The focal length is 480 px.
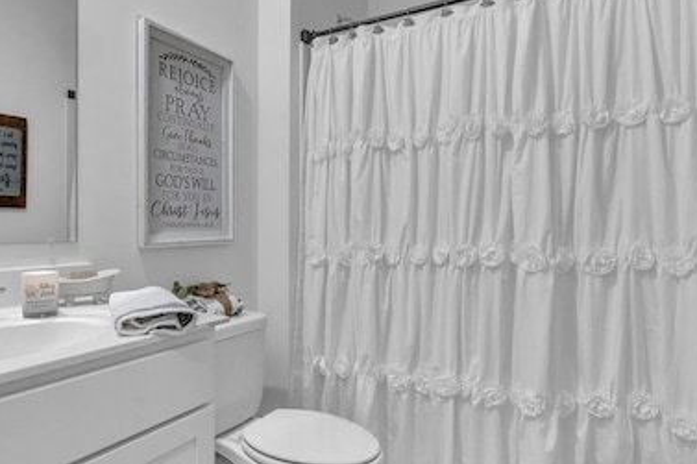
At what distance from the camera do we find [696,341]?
144 centimetres

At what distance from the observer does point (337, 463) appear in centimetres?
133

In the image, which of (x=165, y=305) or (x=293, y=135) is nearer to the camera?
(x=165, y=305)

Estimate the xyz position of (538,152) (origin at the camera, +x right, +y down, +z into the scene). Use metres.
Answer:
(0.61, -0.26, 1.62)

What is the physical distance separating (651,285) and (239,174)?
148 cm

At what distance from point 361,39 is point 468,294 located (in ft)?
3.59

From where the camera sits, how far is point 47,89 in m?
1.23

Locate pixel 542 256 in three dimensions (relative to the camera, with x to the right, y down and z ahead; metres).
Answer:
(0.61, 0.07, 1.60)

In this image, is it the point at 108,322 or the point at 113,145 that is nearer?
the point at 108,322

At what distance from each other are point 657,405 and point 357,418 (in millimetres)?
986

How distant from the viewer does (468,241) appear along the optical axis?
1730mm

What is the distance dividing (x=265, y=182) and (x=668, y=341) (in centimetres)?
150

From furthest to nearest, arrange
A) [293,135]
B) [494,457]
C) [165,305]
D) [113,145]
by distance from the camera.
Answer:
[293,135] → [494,457] → [113,145] → [165,305]

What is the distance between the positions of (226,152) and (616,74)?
1.36 meters

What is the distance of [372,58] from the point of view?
1928 millimetres

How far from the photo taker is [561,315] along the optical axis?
5.35ft

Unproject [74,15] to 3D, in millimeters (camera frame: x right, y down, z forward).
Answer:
(-784, -617, 1274)

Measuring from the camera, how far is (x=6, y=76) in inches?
45.0

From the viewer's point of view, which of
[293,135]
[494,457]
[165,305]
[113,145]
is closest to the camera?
[165,305]

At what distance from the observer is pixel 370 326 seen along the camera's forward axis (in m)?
1.90

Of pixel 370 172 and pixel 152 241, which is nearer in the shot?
pixel 152 241

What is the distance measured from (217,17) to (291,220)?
2.82ft

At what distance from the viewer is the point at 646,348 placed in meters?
1.54
